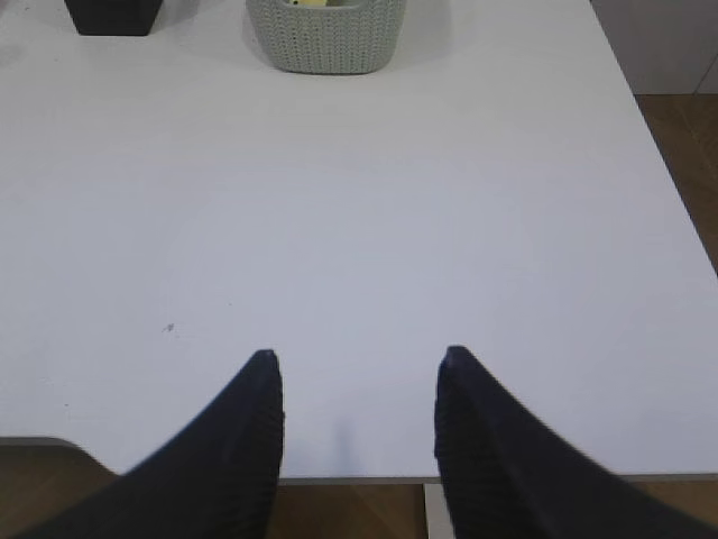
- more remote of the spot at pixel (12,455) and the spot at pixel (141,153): spot at pixel (141,153)
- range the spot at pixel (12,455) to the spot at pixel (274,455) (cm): 31.5
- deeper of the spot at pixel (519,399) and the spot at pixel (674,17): spot at pixel (674,17)
